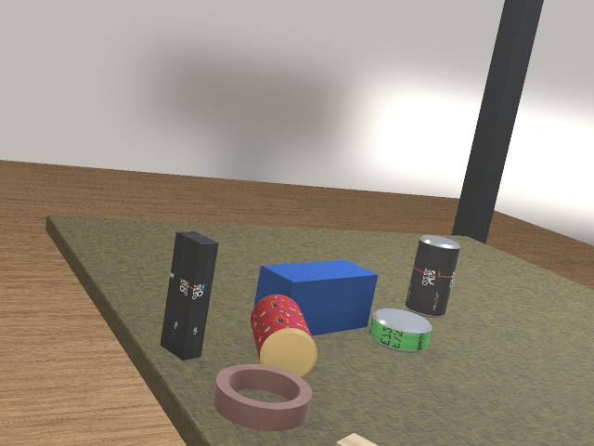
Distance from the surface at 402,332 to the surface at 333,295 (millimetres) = 105
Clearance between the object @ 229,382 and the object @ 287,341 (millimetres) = 9
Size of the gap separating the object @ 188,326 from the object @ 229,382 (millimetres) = 73
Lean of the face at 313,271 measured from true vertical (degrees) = 90
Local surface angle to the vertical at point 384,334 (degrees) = 0
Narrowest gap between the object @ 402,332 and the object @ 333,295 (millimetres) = 13
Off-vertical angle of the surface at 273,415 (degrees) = 0
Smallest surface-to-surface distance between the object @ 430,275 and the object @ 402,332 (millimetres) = 100
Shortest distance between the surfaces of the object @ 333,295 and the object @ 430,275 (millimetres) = 130
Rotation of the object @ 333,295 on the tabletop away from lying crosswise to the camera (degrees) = 41
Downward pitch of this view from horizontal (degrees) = 12
